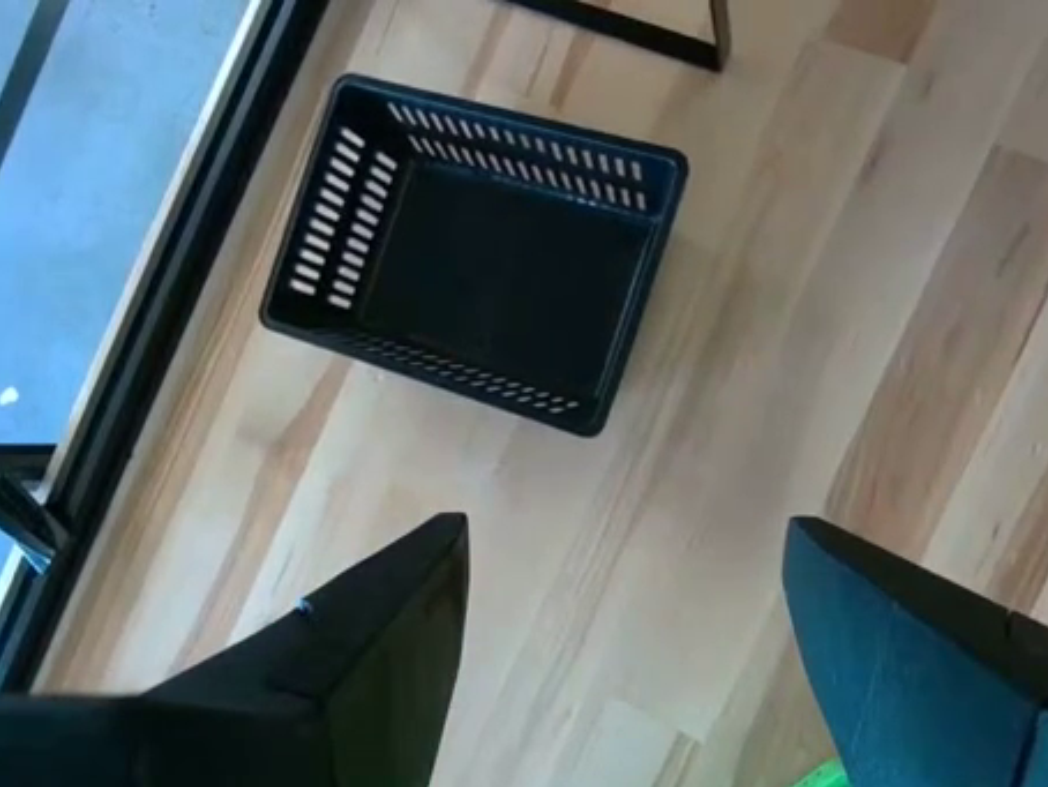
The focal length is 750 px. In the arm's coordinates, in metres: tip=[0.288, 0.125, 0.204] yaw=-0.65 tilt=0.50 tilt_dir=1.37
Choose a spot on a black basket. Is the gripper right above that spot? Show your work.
Black basket: at (478, 234)
Going straight down, the gripper lands at: (719, 515)
Offset right in the image ≈ -0.109 m
Offset up in the image ≈ 0.132 m
Image right, in the arm's axes = (cos(yaw), sin(yaw)) = (cos(-0.65), sin(-0.65)) = (0.796, -0.605)
Image up, in the arm's axes = (-sin(yaw), cos(yaw)) = (0.605, 0.796)
Move = offset right × image right + offset up × image up = -0.109 × (0.796, -0.605) + 0.132 × (0.605, 0.796) = (-0.007, 0.171) m
Target = tip + move = (0.288, 0.125) + (-0.007, 0.171) = (0.281, 0.296) m
Length of the move = √((-0.007)² + 0.171²) = 0.171 m
Lined up (within 0.02 m)? 0.171 ≥ 0.02, so no
